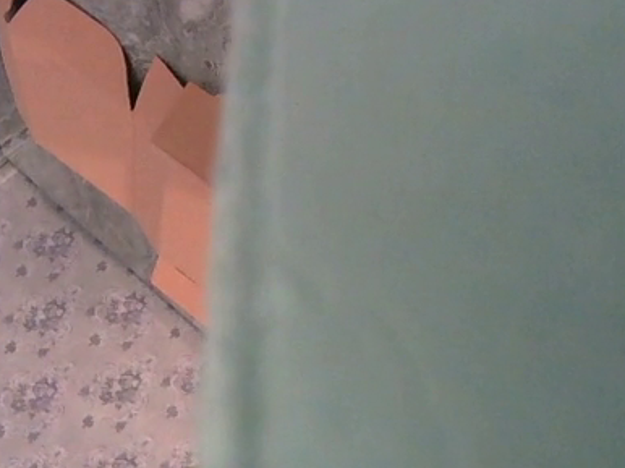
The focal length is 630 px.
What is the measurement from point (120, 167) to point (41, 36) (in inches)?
4.13

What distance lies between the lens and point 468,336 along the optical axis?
153 millimetres

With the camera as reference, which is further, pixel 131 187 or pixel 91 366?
pixel 91 366

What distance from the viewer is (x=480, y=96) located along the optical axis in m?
0.18

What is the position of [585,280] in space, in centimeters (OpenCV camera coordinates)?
(6.6, 1.1, 15.5)

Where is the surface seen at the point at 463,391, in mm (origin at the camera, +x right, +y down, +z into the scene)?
(35, 36, 146)

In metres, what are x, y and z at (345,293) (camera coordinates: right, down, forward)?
(0.009, 0.016, 0.167)

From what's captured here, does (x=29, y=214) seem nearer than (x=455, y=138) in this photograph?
No

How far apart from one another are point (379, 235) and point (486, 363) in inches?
1.74

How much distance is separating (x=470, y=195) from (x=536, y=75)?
0.04 metres

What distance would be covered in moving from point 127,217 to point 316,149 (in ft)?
1.38

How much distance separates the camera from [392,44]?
0.19 meters

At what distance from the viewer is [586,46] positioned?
0.17m

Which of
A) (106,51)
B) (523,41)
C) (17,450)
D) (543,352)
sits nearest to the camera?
(543,352)

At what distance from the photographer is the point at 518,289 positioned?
0.16 m

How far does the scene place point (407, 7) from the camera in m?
0.20

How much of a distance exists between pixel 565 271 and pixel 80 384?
618mm

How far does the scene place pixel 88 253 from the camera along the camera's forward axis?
73.0 cm

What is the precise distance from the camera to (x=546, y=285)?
6.12 inches

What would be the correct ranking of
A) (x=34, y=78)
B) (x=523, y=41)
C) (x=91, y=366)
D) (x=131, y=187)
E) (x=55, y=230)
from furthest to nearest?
1. (x=55, y=230)
2. (x=91, y=366)
3. (x=131, y=187)
4. (x=34, y=78)
5. (x=523, y=41)

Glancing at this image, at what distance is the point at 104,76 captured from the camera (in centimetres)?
38.3

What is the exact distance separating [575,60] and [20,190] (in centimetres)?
70.8

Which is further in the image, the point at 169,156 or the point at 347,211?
the point at 169,156
